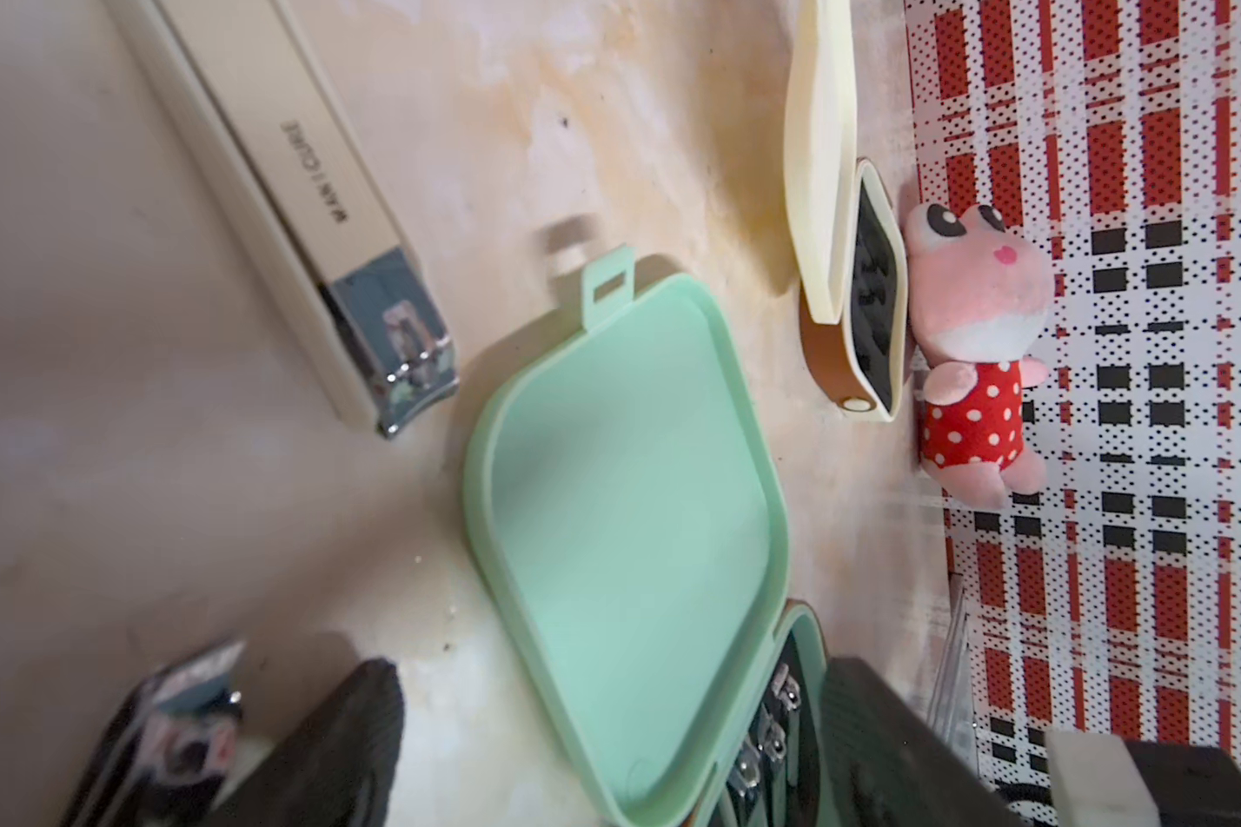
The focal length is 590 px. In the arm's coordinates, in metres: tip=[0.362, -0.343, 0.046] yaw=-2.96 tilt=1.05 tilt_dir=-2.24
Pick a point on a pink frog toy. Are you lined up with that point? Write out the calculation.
Pink frog toy: at (984, 294)
Spot straight below the gripper: (483, 652)
Error right in the picture ≈ 0.374 m
Error up in the picture ≈ 0.131 m
Picture right, in the arm's axes = (cos(yaw), sin(yaw)) = (cos(-2.96), sin(-2.96)) = (-0.984, -0.181)
Picture up, in the arm's axes = (-sin(yaw), cos(yaw)) = (0.181, -0.984)
Move = error right * picture right + error up * picture up = 0.374 * (-0.984, -0.181) + 0.131 * (0.181, -0.984) = (-0.344, -0.197) m
New position = tip + move = (0.362, -0.343) + (-0.344, -0.197) = (0.018, -0.540) m
Distance to move = sqrt((-0.344)^2 + (-0.197)^2) = 0.396 m
Lined up (within 0.02 m)? 0.396 >= 0.02, so no
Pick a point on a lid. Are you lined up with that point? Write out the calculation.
Lid: at (821, 109)
Spot straight below the gripper: (483, 652)
Error right in the picture ≈ 0.089 m
Error up in the picture ≈ 0.130 m
Picture right, in the arm's axes = (cos(yaw), sin(yaw)) = (cos(-2.96), sin(-2.96)) = (-0.984, -0.181)
Picture up, in the arm's axes = (-sin(yaw), cos(yaw)) = (0.181, -0.984)
Move = error right * picture right + error up * picture up = 0.089 * (-0.984, -0.181) + 0.130 * (0.181, -0.984) = (-0.064, -0.144) m
New position = tip + move = (0.362, -0.343) + (-0.064, -0.144) = (0.298, -0.487) m
Distance to move = sqrt((-0.064)^2 + (-0.144)^2) = 0.158 m
Lined up (within 0.02 m)? 0.158 >= 0.02, so no
